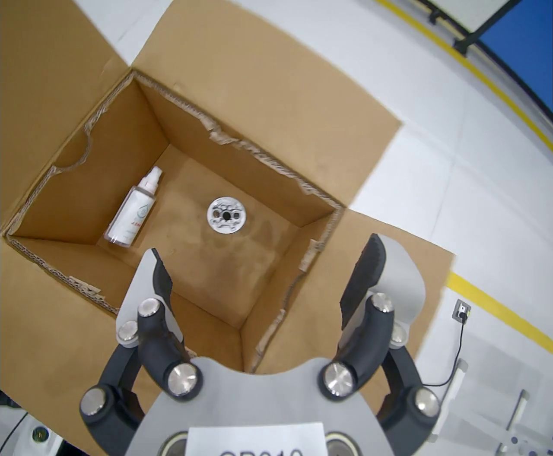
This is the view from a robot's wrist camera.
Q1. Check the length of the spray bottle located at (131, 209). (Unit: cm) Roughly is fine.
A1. 14

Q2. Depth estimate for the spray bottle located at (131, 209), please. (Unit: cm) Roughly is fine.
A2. 32

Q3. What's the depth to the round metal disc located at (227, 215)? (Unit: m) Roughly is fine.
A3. 0.33

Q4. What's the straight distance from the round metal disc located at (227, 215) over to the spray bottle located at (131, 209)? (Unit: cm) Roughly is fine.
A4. 15

